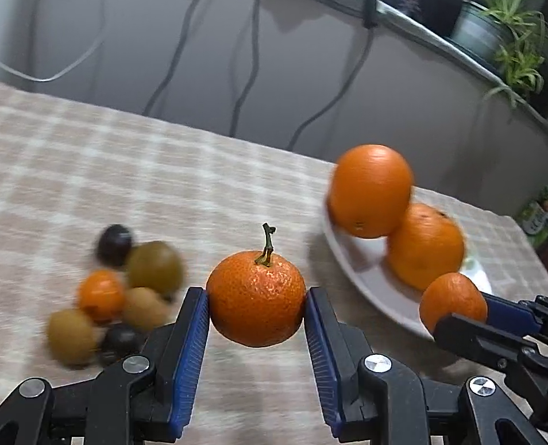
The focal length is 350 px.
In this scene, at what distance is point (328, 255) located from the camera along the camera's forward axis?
27.8 cm

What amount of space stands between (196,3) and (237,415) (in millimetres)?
466

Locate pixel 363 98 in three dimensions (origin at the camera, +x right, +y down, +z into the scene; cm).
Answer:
(15.1, -20.4, 54.6)

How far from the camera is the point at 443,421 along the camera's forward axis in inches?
2.67

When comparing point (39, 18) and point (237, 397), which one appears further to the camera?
point (39, 18)

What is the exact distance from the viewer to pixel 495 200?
31.19 inches

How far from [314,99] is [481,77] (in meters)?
0.333

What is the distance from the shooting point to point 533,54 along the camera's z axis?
17.15 inches

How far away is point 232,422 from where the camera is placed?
0.153 metres

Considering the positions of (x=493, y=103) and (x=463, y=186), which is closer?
(x=493, y=103)

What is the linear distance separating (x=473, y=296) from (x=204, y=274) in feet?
0.515

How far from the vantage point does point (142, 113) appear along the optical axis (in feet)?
1.635

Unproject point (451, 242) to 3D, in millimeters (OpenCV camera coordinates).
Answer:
(139, 16, 250)

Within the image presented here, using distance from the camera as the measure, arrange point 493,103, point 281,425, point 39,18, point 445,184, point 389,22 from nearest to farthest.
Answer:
point 281,425 < point 39,18 < point 389,22 < point 493,103 < point 445,184

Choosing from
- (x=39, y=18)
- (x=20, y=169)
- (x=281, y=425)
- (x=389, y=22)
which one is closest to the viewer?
(x=281, y=425)

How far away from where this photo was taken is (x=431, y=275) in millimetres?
249

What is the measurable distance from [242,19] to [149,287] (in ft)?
1.315

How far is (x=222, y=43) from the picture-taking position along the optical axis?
1.469 feet

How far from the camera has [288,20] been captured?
437mm

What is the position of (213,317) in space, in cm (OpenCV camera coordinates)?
(-2.1, 3.4, 11.9)

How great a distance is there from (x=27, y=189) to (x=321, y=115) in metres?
0.464

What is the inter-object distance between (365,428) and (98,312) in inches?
5.46

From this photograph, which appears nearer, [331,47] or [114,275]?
[114,275]
